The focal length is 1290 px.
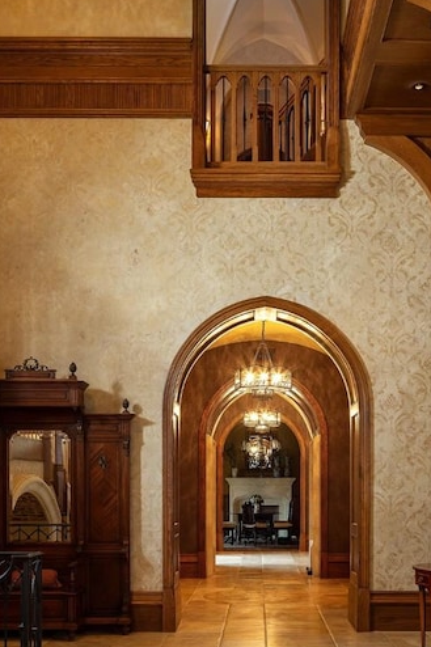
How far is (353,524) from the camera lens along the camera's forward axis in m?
12.9

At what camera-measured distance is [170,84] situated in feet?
41.3

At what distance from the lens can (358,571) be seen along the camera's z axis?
12419mm

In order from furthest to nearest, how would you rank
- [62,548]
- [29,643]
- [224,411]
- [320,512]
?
[224,411] > [320,512] > [62,548] > [29,643]

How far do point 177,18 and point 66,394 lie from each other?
12.7ft

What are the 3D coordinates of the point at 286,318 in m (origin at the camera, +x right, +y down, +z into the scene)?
(0.73, -0.05, 13.20)

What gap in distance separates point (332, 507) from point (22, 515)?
7974 mm

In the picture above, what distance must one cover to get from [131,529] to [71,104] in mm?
4156

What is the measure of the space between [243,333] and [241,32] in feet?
16.5

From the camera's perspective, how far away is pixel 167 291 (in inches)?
492

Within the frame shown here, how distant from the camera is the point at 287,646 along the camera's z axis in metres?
11.4

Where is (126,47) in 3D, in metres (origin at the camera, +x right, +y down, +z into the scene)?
(-0.89, -2.73, 12.63)

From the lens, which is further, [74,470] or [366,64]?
[74,470]

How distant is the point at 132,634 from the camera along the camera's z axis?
40.1ft

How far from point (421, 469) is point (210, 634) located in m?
2.52

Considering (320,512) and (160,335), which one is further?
(320,512)

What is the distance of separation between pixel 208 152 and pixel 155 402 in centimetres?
251

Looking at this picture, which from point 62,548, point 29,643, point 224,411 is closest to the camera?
point 29,643

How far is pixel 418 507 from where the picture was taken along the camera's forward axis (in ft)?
40.5

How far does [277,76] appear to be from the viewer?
1257 cm

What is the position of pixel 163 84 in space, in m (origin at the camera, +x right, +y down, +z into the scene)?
(-0.52, -2.36, 12.59)

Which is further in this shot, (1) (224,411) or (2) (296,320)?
(1) (224,411)

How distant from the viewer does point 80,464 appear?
12.3m
